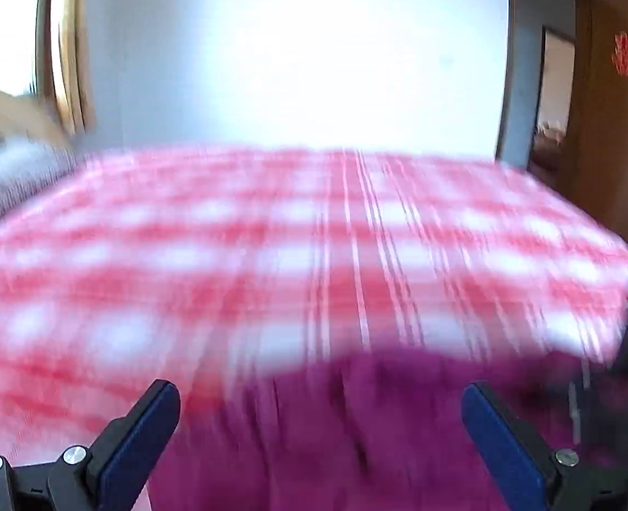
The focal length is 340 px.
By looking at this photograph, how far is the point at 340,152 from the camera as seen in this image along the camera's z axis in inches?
42.37

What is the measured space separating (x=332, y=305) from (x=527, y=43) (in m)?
4.377

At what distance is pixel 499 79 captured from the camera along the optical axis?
1.788m

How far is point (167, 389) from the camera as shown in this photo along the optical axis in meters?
0.094

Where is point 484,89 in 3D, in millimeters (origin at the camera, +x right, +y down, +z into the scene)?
(1098, -1115, 1831)

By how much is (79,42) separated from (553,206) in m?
2.061

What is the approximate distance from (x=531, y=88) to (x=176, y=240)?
430.7cm

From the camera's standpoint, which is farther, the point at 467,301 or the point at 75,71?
the point at 75,71

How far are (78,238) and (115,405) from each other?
0.418 meters

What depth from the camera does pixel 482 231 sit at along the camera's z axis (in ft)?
1.906

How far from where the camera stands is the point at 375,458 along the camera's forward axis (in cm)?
19.2

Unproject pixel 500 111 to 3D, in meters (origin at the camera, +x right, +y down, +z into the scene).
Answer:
(1.243, -0.996, 1.891)

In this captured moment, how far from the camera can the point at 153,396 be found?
0.088 m

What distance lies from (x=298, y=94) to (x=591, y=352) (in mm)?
1966

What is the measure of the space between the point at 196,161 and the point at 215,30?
130.4 cm

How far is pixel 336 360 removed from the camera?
273 millimetres

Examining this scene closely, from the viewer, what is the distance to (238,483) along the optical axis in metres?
0.175

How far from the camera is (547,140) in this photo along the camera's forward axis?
3.207 meters

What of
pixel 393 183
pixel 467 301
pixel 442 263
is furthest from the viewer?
pixel 393 183

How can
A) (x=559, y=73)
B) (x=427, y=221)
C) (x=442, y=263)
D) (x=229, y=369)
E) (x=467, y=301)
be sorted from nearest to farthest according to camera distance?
(x=229, y=369)
(x=467, y=301)
(x=442, y=263)
(x=427, y=221)
(x=559, y=73)

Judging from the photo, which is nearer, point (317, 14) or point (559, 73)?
point (317, 14)

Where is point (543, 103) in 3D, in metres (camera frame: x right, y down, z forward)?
(2.772, -1.937, 3.155)

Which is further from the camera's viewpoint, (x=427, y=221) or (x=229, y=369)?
(x=427, y=221)
